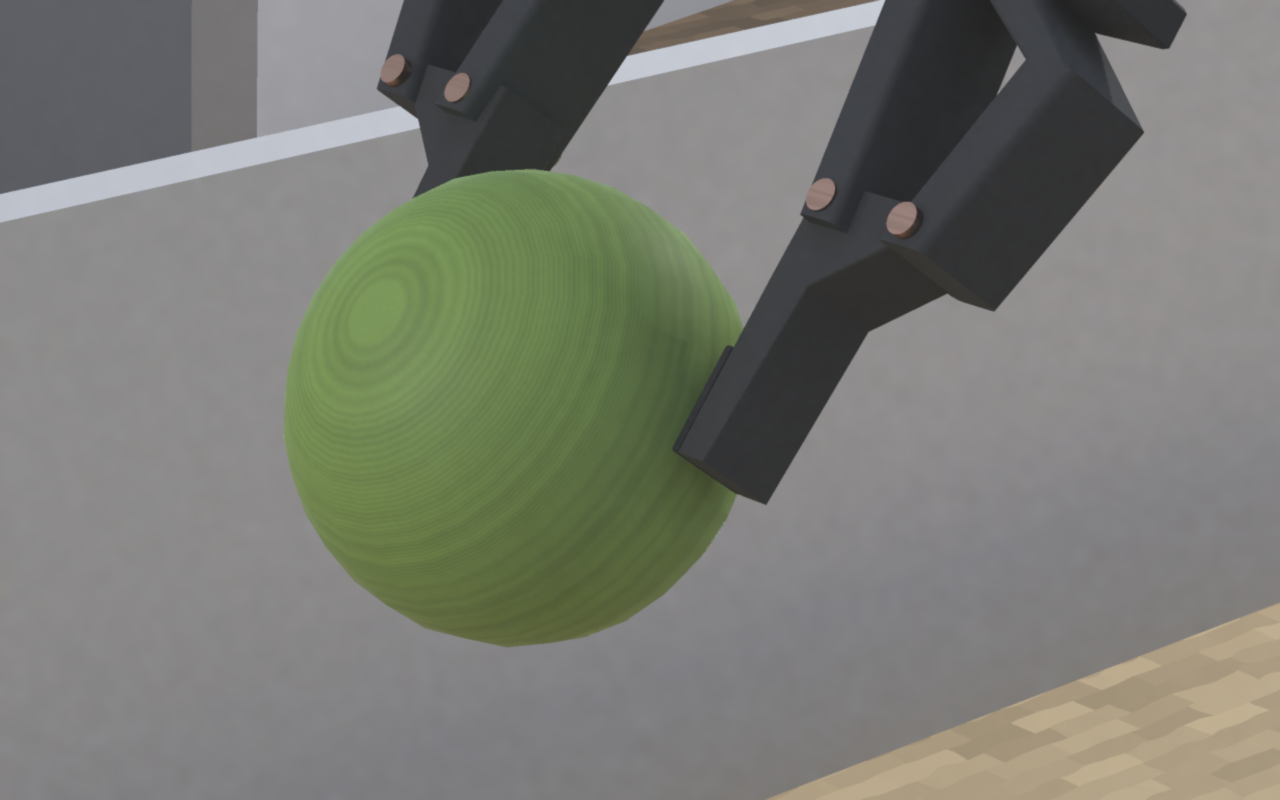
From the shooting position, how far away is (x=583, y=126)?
1304 millimetres

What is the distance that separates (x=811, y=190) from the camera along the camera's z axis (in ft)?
1.82

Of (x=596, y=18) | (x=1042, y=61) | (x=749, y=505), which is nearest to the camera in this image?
(x=1042, y=61)

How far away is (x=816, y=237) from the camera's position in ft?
1.82

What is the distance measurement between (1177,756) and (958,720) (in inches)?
6.70

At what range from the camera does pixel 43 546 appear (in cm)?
120.4

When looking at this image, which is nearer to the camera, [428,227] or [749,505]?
[428,227]

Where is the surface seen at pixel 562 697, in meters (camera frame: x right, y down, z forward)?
(-0.024, 0.093, 1.368)

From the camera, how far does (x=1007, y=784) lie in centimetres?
132.7

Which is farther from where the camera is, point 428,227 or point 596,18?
point 596,18

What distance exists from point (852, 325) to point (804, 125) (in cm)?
81.6

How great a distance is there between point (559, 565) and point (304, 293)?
2.283 ft

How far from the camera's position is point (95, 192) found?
1.19 meters

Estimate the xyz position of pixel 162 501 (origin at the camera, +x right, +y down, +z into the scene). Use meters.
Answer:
(-0.134, 0.028, 1.230)

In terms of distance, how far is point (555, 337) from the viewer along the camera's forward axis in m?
0.55

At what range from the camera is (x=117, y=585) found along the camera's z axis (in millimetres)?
1227

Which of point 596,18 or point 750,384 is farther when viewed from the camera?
point 596,18

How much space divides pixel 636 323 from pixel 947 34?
55mm

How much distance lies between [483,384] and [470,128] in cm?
6.9

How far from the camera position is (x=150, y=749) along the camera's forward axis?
1.25 meters

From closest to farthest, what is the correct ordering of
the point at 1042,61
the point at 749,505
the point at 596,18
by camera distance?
the point at 1042,61 → the point at 596,18 → the point at 749,505

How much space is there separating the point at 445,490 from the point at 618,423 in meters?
0.02

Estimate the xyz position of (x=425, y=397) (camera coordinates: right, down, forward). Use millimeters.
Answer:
(-27, 0, 552)
